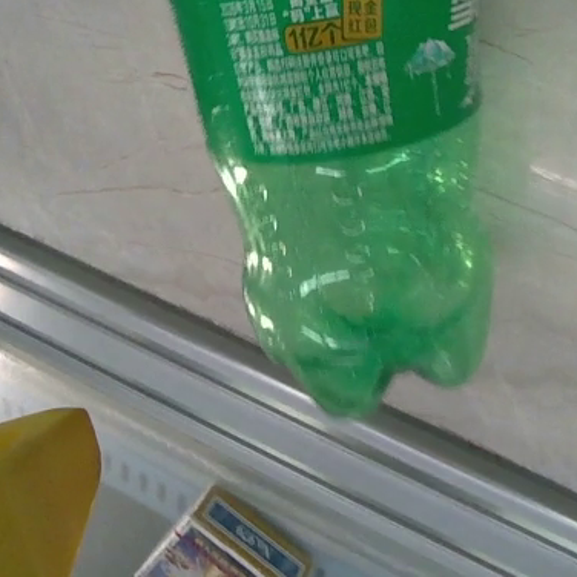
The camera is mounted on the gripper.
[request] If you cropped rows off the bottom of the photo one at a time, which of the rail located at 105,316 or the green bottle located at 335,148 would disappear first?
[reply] the rail
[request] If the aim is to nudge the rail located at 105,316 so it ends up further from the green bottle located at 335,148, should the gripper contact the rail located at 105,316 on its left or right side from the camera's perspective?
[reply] right
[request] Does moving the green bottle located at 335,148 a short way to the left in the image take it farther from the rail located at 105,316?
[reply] no
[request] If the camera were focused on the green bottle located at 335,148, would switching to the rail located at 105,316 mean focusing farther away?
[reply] yes
